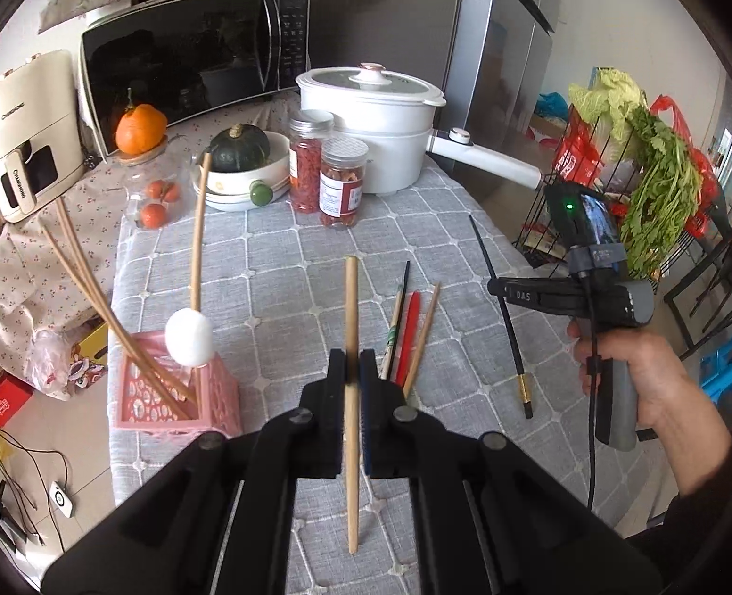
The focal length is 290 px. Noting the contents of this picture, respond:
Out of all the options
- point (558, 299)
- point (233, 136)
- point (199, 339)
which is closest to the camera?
point (199, 339)

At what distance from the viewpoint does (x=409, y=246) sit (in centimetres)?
38.8

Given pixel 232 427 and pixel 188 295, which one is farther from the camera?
pixel 188 295

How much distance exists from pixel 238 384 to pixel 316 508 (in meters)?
0.14

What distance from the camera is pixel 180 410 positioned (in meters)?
0.18

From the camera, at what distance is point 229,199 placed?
0.35 m

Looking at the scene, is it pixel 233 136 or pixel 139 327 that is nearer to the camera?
pixel 139 327

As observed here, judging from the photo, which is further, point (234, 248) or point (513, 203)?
point (513, 203)

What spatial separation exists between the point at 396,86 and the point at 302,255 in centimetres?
29.2

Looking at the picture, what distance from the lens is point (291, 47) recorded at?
1.318ft

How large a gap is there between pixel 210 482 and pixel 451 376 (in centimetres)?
26.4

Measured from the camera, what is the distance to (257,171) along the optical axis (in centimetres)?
34.0

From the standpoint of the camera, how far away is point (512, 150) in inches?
39.03

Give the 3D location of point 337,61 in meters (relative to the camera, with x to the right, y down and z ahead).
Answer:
(-0.067, -0.627, 0.581)

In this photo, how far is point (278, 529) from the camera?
0.04 metres

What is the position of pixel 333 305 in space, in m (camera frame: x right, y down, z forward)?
(-0.036, 0.009, 0.318)

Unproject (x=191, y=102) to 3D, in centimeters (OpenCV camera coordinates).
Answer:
(-30.6, -34.4, 35.6)

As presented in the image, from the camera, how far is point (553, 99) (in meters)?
1.58

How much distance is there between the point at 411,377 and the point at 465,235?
0.814 feet

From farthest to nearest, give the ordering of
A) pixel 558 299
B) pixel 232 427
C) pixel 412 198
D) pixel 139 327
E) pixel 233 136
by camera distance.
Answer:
pixel 412 198, pixel 233 136, pixel 139 327, pixel 232 427, pixel 558 299

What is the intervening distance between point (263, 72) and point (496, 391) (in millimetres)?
649

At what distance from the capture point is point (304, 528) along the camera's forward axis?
0.18 m

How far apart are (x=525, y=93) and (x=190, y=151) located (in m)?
1.06
